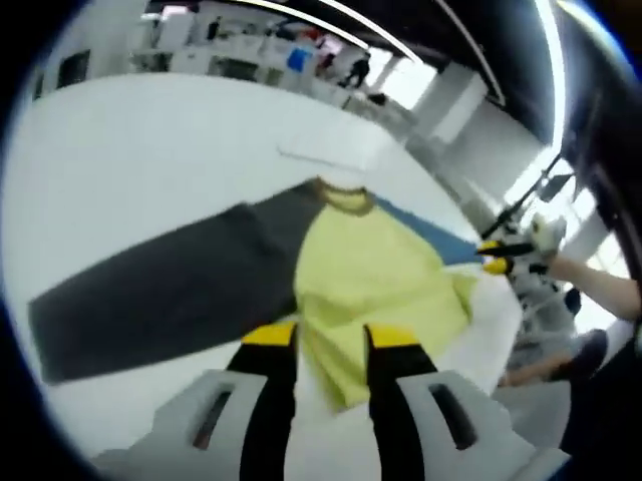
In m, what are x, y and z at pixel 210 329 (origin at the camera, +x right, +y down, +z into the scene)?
(-0.100, 0.080, 0.146)

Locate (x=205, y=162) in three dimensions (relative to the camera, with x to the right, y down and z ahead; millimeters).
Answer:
(-188, -108, 270)

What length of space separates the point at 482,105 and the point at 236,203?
5512 mm

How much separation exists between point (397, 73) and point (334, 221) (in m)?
6.008

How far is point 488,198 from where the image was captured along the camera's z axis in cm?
205.1

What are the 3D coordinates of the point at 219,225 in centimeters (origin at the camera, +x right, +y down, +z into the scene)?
(-12.2, -0.9, 21.4)

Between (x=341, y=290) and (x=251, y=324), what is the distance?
4.27 inches

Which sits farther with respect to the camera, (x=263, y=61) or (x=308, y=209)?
(x=263, y=61)

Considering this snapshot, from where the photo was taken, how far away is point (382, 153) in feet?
2.346

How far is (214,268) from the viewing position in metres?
0.183

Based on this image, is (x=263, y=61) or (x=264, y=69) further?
(x=264, y=69)

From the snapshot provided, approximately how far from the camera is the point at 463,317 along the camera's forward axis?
0.313 metres

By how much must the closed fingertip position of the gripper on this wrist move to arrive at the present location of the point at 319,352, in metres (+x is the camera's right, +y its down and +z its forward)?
(-0.007, 0.057, 0.049)

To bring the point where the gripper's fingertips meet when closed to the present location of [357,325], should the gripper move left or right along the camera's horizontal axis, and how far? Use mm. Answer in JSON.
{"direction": "right", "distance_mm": 32}

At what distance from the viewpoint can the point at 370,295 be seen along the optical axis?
0.253m

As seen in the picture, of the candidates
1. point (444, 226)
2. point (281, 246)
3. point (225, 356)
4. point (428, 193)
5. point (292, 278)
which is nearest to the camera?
point (225, 356)

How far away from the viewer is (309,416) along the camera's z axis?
0.131m

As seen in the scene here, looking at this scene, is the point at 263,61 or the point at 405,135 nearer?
the point at 263,61

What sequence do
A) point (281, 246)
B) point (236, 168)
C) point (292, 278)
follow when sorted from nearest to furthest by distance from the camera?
point (292, 278), point (281, 246), point (236, 168)

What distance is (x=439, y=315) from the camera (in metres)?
0.289

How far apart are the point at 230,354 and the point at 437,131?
4.408m

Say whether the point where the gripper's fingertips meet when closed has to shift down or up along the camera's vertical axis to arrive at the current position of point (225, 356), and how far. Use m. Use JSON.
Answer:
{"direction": "down", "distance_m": 0.050}

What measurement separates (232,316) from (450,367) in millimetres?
294

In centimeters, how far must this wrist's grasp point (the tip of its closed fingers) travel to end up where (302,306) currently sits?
7.8

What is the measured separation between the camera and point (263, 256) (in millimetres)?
220

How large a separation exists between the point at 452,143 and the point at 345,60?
11.075ft

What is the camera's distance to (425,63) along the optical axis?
3571 mm
